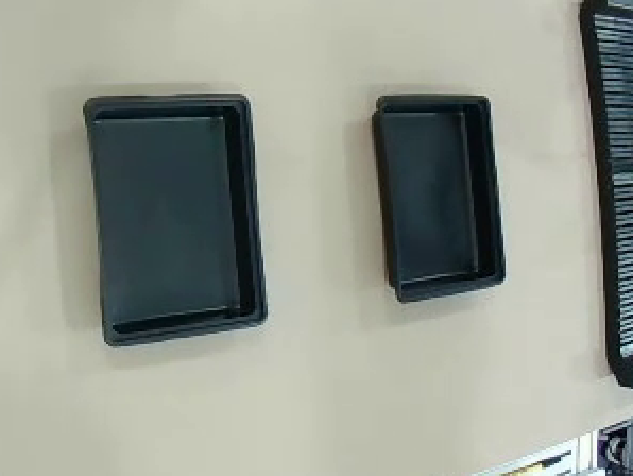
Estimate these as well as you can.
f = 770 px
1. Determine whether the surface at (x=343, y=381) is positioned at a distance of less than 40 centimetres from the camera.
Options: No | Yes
No
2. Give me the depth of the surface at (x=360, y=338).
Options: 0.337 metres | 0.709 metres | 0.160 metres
0.709 metres
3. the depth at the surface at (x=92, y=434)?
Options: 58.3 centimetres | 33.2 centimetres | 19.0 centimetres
58.3 centimetres
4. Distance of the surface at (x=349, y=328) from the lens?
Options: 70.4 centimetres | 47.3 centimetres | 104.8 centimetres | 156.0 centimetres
70.4 centimetres
